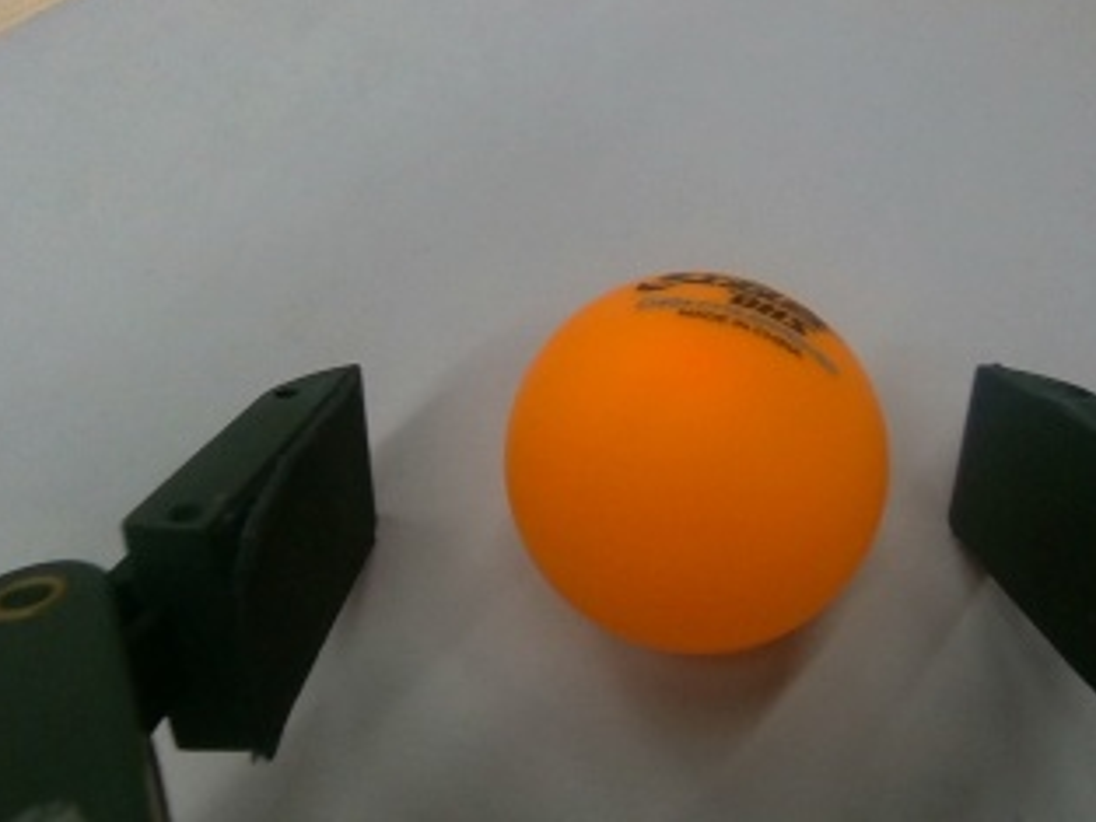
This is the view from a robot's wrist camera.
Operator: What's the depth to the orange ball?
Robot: Looks like 6.9 cm.
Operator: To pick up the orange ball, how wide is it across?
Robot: 3.8 cm
